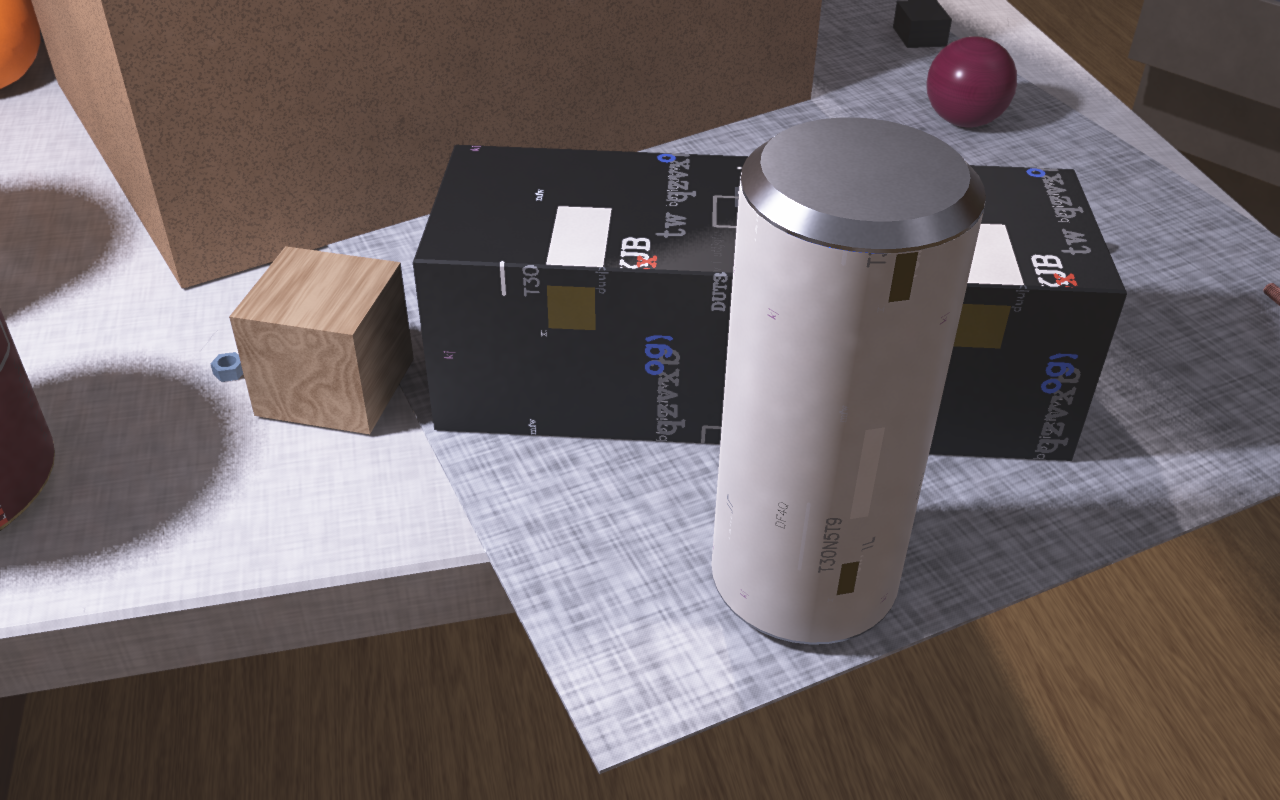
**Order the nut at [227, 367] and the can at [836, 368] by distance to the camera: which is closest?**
can

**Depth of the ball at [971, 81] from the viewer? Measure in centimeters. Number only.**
53.4

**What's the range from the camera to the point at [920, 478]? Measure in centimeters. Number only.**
30.5

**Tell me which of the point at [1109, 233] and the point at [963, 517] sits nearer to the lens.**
point at [963, 517]

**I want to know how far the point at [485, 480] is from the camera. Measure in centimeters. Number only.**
38.0

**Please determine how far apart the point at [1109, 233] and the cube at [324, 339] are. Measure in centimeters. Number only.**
31.5

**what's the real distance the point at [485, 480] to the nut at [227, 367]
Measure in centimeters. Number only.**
10.5

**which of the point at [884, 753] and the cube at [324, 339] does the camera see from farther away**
point at [884, 753]

